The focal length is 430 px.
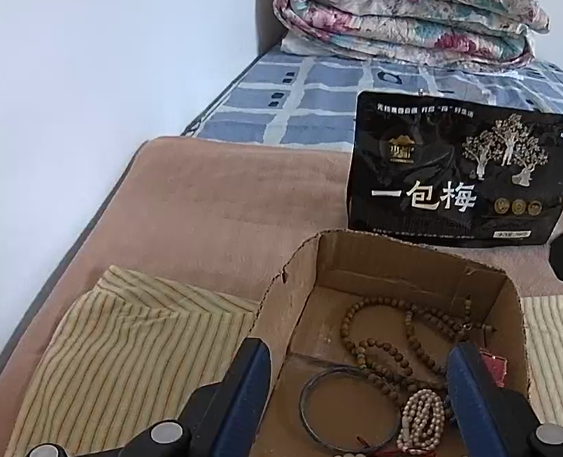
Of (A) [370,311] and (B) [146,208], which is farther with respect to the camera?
(B) [146,208]

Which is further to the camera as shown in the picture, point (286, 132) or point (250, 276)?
point (286, 132)

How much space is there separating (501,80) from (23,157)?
1114mm

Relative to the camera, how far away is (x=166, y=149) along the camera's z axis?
573 millimetres

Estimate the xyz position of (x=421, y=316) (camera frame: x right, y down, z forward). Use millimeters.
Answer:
(115, 73, 340)

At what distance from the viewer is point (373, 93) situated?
0.389m

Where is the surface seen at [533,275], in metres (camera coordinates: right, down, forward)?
(0.261, 0.049, 0.392)

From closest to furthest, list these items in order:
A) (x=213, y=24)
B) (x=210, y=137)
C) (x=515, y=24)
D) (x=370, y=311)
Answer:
(x=370, y=311) < (x=210, y=137) < (x=213, y=24) < (x=515, y=24)

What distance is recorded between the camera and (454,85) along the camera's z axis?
93.7 cm

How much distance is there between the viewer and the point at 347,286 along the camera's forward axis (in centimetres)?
36.6

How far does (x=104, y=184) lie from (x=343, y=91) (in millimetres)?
542

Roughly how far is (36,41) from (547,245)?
1.921ft

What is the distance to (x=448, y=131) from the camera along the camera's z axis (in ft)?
1.299

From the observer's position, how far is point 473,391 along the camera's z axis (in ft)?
0.264

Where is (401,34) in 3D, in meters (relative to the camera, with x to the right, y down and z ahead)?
(0.298, -0.517, 1.027)

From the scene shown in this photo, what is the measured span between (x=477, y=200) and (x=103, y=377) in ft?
1.270

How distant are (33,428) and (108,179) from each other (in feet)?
1.068

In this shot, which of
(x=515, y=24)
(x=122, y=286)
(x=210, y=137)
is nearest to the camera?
(x=122, y=286)

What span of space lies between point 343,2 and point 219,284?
35.57 inches

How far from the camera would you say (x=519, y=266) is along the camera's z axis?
404mm

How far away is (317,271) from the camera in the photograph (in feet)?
1.209

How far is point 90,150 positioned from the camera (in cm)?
46.2

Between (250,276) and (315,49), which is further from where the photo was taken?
(315,49)
